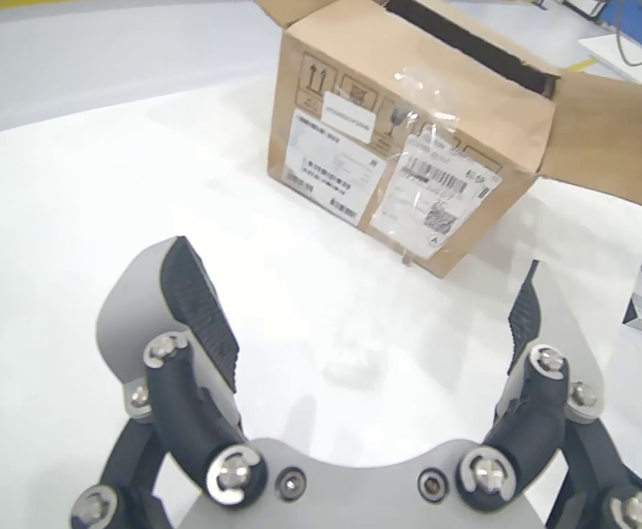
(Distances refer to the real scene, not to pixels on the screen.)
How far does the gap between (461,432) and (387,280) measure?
0.507 feet

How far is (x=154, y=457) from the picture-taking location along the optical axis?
0.280 feet

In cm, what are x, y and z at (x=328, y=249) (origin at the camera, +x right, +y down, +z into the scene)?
(0.9, -1.6, 35.8)

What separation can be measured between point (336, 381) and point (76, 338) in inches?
7.88

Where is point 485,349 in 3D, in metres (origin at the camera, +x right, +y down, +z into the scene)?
(0.167, 0.088, 0.330)

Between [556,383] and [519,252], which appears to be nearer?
[556,383]

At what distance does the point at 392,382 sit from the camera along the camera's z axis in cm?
29.4

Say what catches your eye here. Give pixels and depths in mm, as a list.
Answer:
- table [44,227]: 307 mm

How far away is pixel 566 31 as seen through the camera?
373.6 cm

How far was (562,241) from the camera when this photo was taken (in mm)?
450

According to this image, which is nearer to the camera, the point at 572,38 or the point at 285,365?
the point at 285,365

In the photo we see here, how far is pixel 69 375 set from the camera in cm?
25.3

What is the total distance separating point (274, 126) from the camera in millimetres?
335

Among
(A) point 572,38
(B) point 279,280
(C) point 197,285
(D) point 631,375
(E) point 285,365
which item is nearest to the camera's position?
(C) point 197,285

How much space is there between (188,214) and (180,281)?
27.3 centimetres

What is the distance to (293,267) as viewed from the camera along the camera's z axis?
1.109 ft

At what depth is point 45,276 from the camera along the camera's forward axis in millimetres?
286

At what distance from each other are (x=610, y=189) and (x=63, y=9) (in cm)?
233.0
